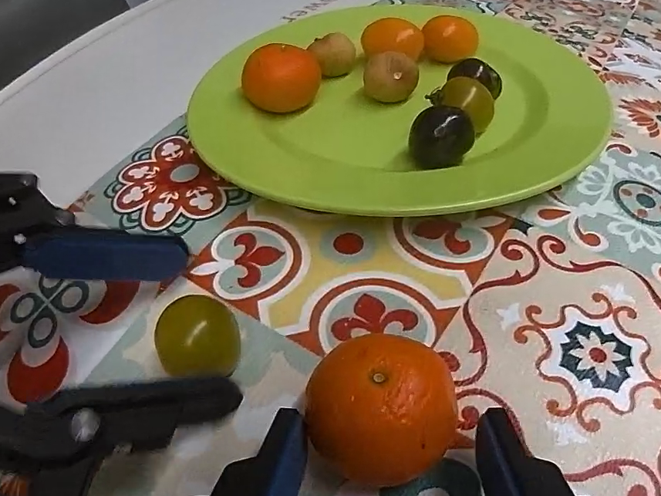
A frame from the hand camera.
For the orange seen at (x=382, y=399), the width is 4 cm.
The distance from the camera to the green plate seen at (x=338, y=155) is 21 cm.
In terms of distance to the camera, between the orange seen at (x=382, y=399) and the green fruit seen at (x=197, y=339) the larger belongs to the green fruit.
